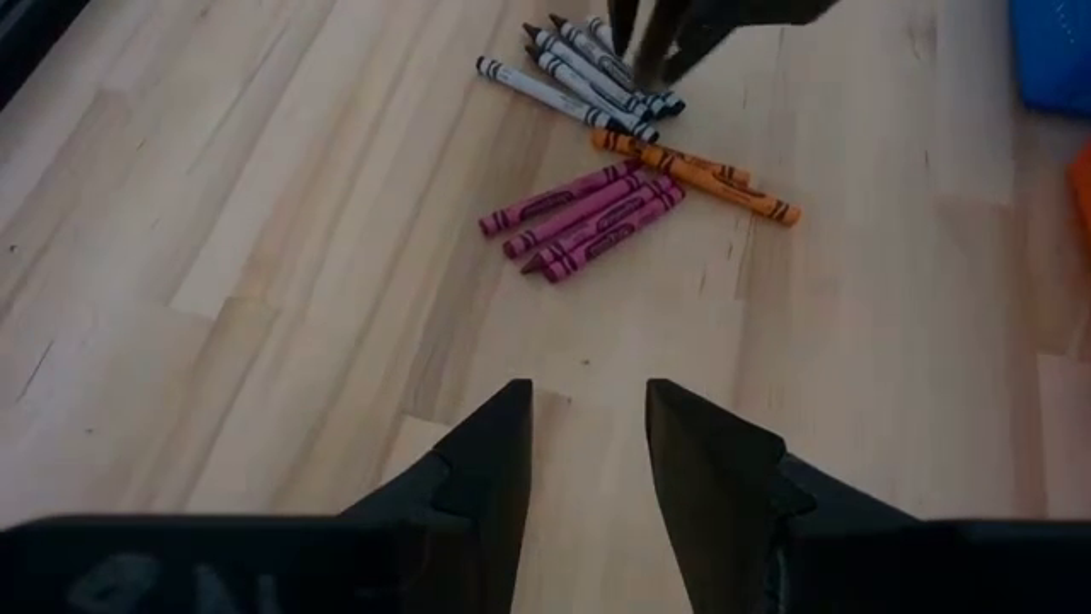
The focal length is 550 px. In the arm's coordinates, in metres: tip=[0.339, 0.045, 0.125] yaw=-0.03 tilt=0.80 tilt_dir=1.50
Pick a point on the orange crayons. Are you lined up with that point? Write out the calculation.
Orange crayons: pixel (696, 174)
Where the gripper would land, going straight down: (564, 495)
Error right in the picture ≈ 0.067 m
Error up in the picture ≈ 0.149 m
Picture right, in the arm's axes = (cos(yaw), sin(yaw)) = (cos(-0.03), sin(-0.03)) = (1.000, -0.030)
Picture up, in the arm's axes = (-sin(yaw), cos(yaw)) = (0.030, 1.000)
Move = error right · picture right + error up · picture up = 0.067 · (1.000, -0.030) + 0.149 · (0.030, 1.000) = (0.071, 0.147) m
New position = tip + move = (0.339, 0.045) + (0.071, 0.147) = (0.410, 0.192) m
Length of the move = √(0.071² + 0.147²) = 0.163 m
Lined up (within 0.02 m)? 0.163 ≥ 0.02, so no
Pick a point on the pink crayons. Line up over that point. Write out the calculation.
Pink crayons: pixel (580, 212)
Where the gripper would land, going straight down: (564, 495)
Error right in the picture ≈ 0.009 m
Error up in the picture ≈ 0.129 m
Picture right, in the arm's axes = (cos(yaw), sin(yaw)) = (cos(-0.03), sin(-0.03)) = (1.000, -0.030)
Picture up, in the arm's axes = (-sin(yaw), cos(yaw)) = (0.030, 1.000)
Move = error right · picture right + error up · picture up = 0.009 · (1.000, -0.030) + 0.129 · (0.030, 1.000) = (0.013, 0.129) m
New position = tip + move = (0.339, 0.045) + (0.013, 0.129) = (0.352, 0.174) m
Length of the move = √(0.013² + 0.129²) = 0.130 m
Lined up already (within 0.02 m)? 0.130 ≥ 0.02, so no
